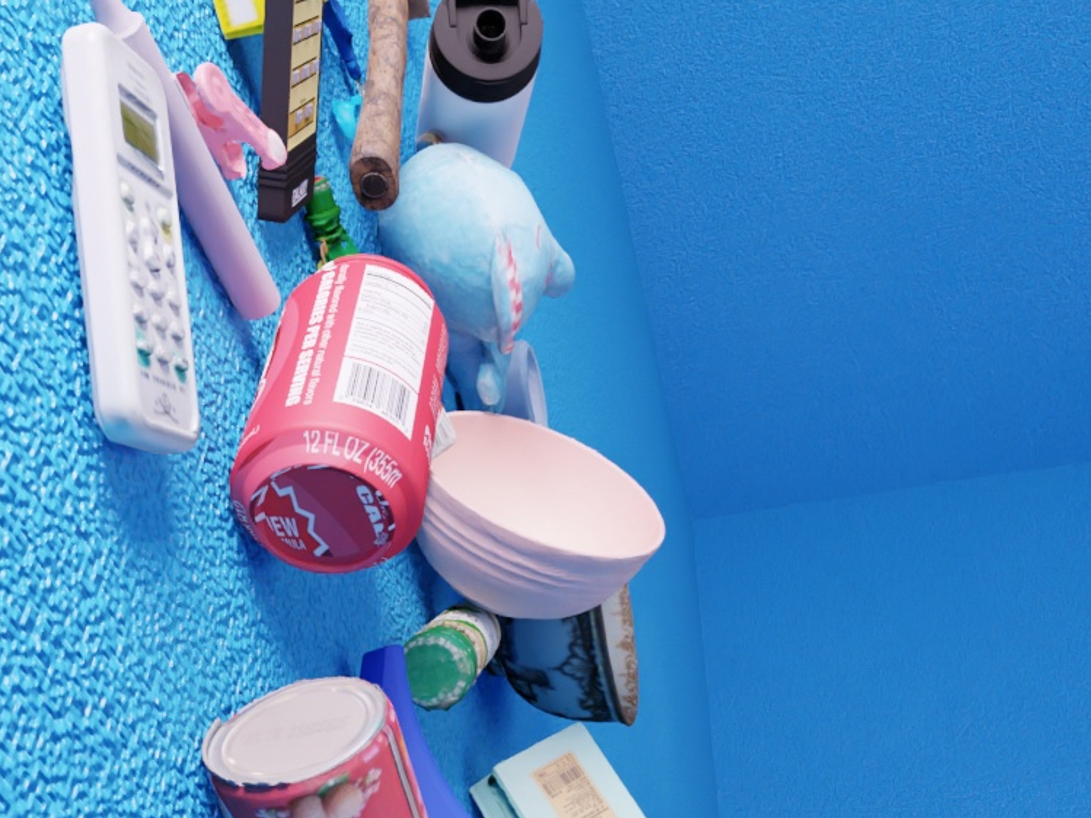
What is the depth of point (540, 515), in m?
0.73
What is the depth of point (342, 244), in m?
0.66
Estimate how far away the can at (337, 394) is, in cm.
55.2
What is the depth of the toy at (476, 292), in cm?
81.3
